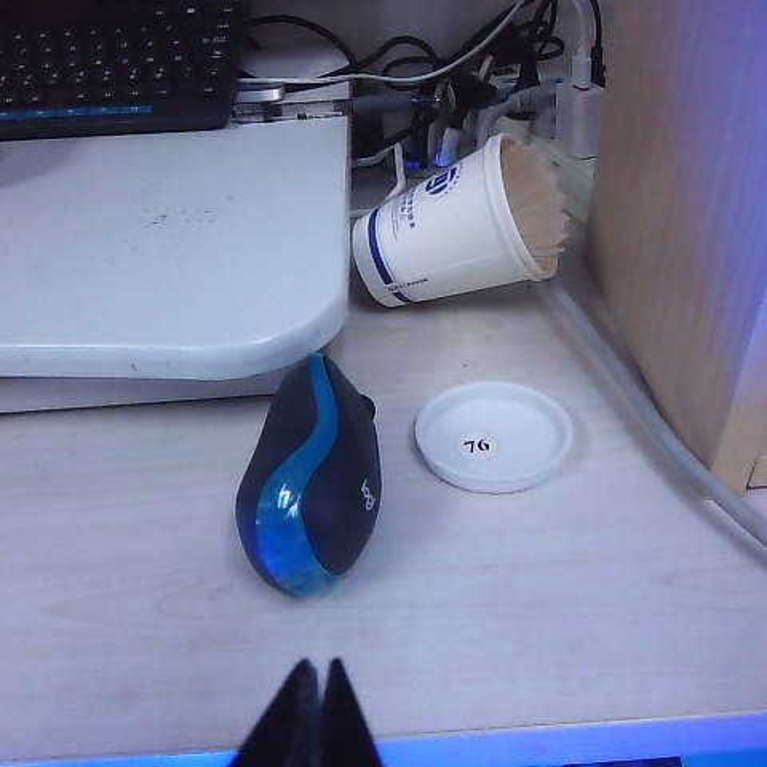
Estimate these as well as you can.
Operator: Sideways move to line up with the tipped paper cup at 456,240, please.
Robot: Right 3.4 cm.
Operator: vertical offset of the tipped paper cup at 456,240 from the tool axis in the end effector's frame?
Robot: Down 4.7 cm.
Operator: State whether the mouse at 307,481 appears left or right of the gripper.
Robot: Left.
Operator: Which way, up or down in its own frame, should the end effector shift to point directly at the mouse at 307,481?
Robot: Down.
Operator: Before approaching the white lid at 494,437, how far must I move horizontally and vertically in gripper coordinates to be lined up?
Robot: Right 5.0 cm, down 10.9 cm.
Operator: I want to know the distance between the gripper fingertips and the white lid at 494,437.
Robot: 23.5 cm.
